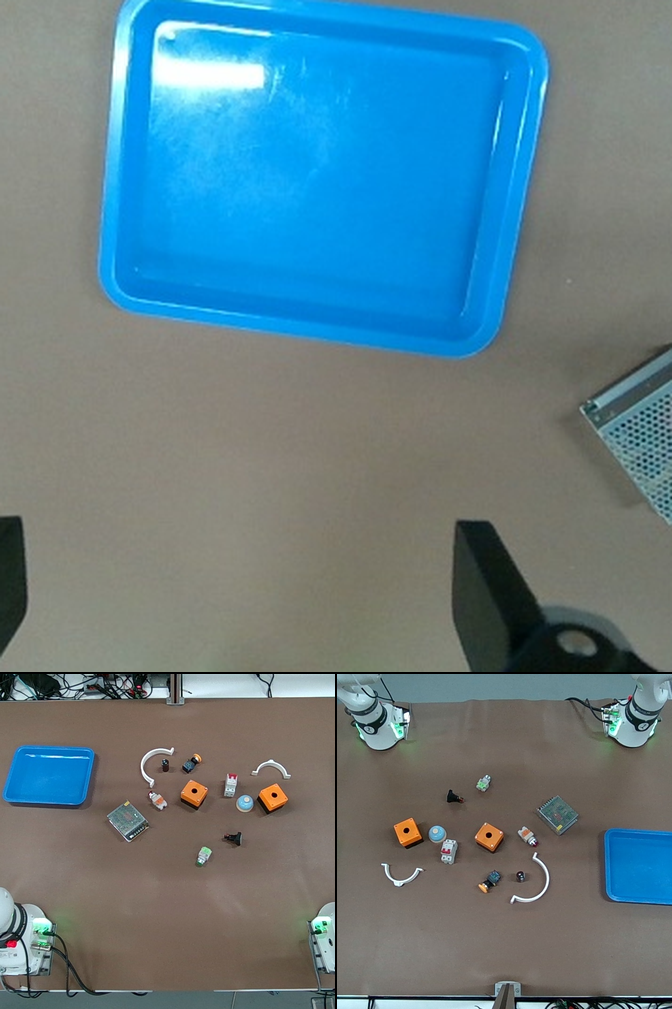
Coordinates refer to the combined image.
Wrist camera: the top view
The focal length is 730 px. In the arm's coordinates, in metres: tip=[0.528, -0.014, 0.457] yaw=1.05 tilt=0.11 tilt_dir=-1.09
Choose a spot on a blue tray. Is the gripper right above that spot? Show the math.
Blue tray: pixel (298, 330)
Going straight down, the gripper lands at: (304, 261)
Error right in the picture ≈ -0.005 m
Error up in the picture ≈ -0.054 m
Picture right, in the arm's axes = (cos(yaw), sin(yaw)) = (cos(1.05), sin(1.05)) = (0.498, 0.867)
Picture up, in the arm's axes = (-sin(yaw), cos(yaw)) = (-0.867, 0.498)
Move = error right * picture right + error up * picture up = -0.005 * (0.498, 0.867) + (-0.054) * (-0.867, 0.498) = (0.044, -0.031) m
Target = tip + move = (0.528, -0.014) + (0.044, -0.031) = (0.572, -0.045) m
Distance to move = sqrt(0.044^2 + (-0.031)^2) = 0.054 m
Lined up (within 0.02 m)? 0.054 >= 0.02, so no
